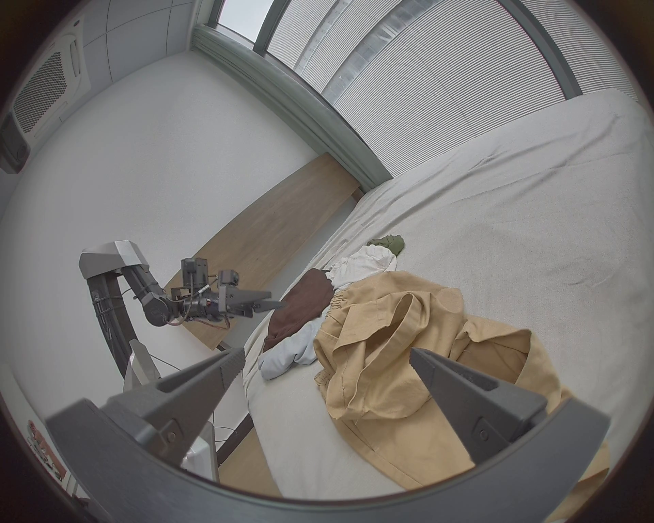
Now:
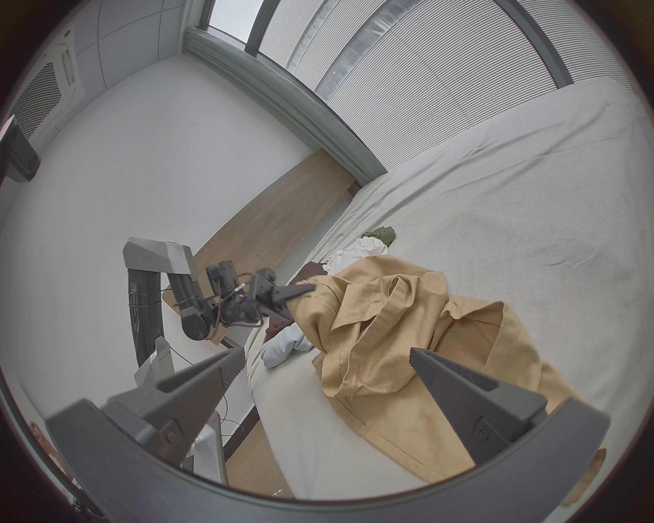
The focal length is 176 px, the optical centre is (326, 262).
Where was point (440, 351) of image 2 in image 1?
hidden
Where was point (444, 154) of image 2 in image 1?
[453, 162]
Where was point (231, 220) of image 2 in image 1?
[232, 222]
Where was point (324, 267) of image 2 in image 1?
[327, 274]
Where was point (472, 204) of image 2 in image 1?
[486, 216]
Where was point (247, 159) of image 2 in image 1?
[251, 159]
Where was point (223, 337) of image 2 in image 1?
[219, 342]
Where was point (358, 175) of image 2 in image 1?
[363, 180]
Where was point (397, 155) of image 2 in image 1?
[403, 161]
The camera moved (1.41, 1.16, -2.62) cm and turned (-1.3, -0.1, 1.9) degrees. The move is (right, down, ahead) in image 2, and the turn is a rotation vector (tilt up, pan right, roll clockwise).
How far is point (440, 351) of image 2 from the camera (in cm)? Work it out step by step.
In image 1: hidden, so can't triangulate
Depth by eye ≈ 18.0 cm
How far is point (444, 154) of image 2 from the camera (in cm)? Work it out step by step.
In image 1: (453, 162)
Lens distortion: too large to triangulate
Depth by eye ≈ 61.7 cm
